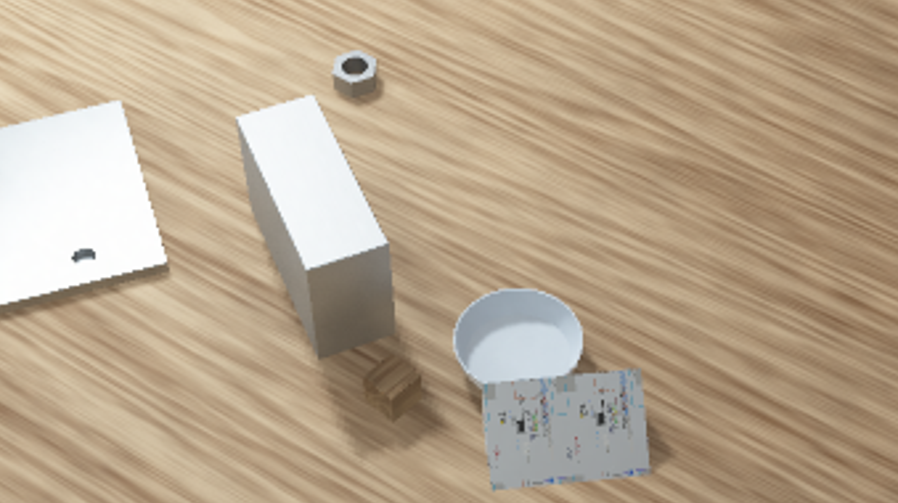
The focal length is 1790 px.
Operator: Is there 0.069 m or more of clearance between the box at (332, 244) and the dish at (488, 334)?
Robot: no
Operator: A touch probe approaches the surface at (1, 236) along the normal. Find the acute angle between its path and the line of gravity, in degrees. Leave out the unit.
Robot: 0
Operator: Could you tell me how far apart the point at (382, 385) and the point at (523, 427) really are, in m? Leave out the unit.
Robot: 0.099
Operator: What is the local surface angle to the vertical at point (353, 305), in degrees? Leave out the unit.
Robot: 0
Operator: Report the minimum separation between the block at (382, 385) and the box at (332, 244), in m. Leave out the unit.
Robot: 0.033
